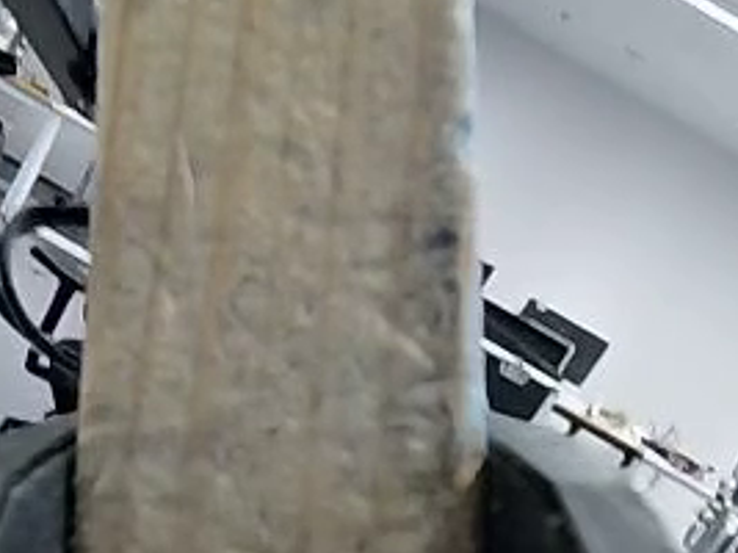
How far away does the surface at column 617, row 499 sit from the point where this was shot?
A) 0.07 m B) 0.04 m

A

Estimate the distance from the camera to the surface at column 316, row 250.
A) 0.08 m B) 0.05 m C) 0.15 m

A

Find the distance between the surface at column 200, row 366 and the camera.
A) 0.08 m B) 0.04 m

A

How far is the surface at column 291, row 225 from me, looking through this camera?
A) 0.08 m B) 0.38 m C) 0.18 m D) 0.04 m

A

